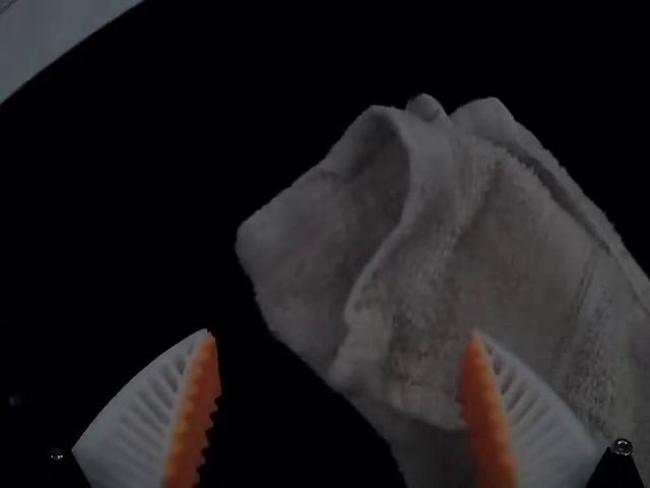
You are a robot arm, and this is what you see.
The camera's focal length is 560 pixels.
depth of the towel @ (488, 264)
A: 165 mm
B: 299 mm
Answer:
A
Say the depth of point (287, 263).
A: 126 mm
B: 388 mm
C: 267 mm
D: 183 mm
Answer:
D
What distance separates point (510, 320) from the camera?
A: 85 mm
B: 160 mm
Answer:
B
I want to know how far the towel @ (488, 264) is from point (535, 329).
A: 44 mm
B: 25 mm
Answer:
B
